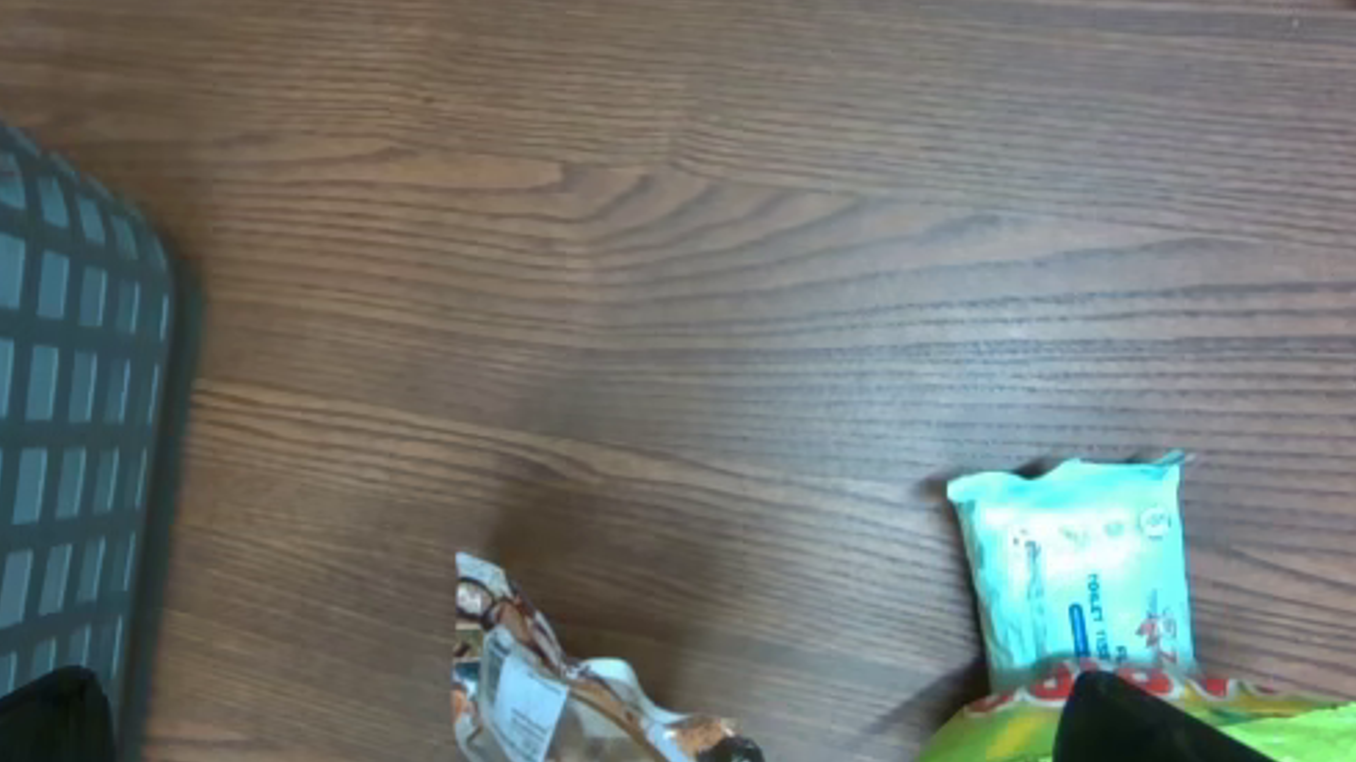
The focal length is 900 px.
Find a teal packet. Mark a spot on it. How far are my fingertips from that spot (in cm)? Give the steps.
Where the fingertips would meet: at (561, 723), depth ~ 9.5 cm
Teal packet: at (1072, 531), depth ~ 32.4 cm
Forward = object depth - fingertip depth = 32.4 - 9.5 = 22.9 cm
Right of the fingertips ~ 18.3 cm
Down from the fingertips ~ 1.2 cm
Straight-line distance = sqrt(forward**2 + right**2 + down**2) = sqrt(22.9**2 + 18.3**2 + 1.2**2) = 29.3 cm
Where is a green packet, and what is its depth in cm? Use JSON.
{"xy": [1313, 733], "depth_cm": 26.7}
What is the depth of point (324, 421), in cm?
41.6
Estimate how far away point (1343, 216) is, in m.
0.346
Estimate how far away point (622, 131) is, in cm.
39.9
